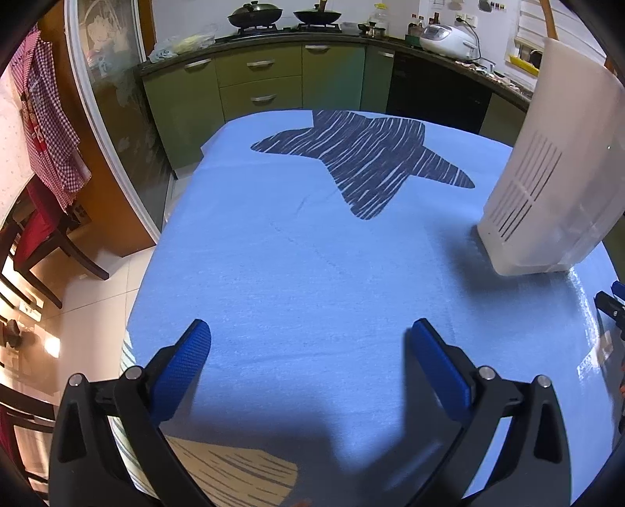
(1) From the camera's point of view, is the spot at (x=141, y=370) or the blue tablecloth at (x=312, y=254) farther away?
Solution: the blue tablecloth at (x=312, y=254)
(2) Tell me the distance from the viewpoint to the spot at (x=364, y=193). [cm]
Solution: ~18 cm
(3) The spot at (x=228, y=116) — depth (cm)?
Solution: ~116 cm
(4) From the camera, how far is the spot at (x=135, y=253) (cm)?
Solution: ~103 cm
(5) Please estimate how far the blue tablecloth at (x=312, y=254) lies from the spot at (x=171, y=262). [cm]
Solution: ~9 cm
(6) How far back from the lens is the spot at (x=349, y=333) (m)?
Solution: ~0.12 m
